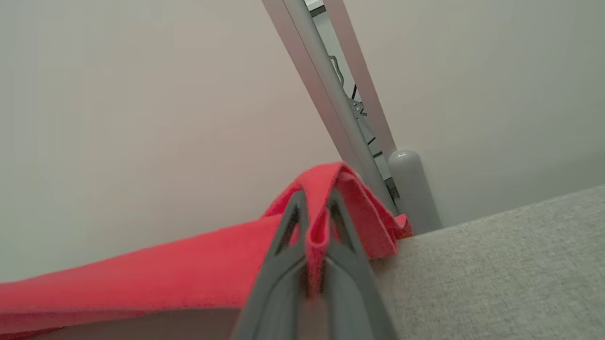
### What is the distance between the camera and the grey metal post at pixel (311, 49) (centimetres)?
37.3 cm.

### how far is it point (236, 33) to the grey metal post at pixel (311, 49)
Give it in centimetres.
8.1 cm.

### Depth to point (184, 57), please. Give it in centimetres.
39.0 cm.

### Please report the distance between the lens and point (219, 50). Give it in centimetres.
38.2 cm.

### Can you tell how far point (218, 40) is from the camera (centimetres)?
37.5 cm.

### How far is point (236, 33) from where the picture was taken (centimetres)?
36.8 cm.

### Depth reading at point (86, 163) (centimetres)?
48.8 cm.

### What is the distance between point (218, 40) and point (105, 23), measured point to point (centimetres)?
12.4 cm.

